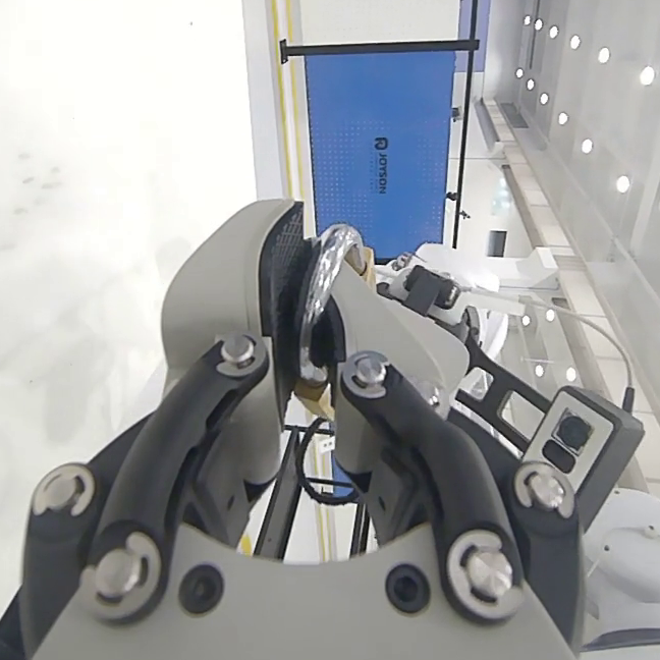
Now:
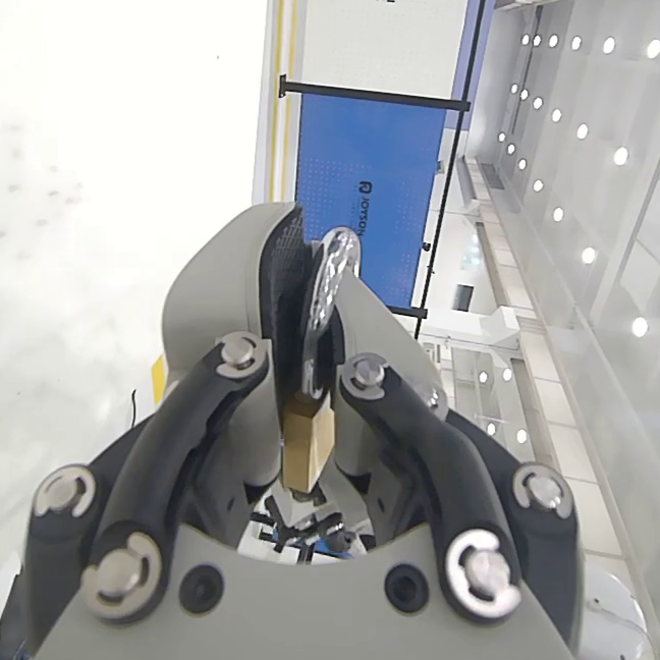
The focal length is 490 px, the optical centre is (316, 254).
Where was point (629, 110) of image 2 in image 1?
[652, 26]
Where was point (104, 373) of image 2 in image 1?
[116, 351]
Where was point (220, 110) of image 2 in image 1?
[202, 77]
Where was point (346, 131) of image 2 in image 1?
[355, 89]
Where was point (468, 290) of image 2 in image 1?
[501, 235]
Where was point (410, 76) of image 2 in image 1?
[414, 22]
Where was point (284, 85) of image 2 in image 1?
[285, 50]
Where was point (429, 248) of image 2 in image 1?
[454, 197]
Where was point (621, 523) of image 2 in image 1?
out of view
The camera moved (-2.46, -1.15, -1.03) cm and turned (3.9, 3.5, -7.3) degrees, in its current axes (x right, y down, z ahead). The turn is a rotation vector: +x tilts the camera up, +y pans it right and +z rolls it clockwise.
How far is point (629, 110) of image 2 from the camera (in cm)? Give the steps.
Match in image 1: (652, 26)
Lens distortion: too large to triangulate
Depth ≈ 1050.8 cm
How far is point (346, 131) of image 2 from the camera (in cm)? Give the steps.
Match in image 1: (355, 89)
Lens distortion: small
Corrected for the turn = (355, 89) rotated by (-3.9, -3.5, 7.3) degrees = (343, 130)
Parallax in x = 343 − 346 = -3 px, too small to triangulate
Depth ≈ 320.8 cm
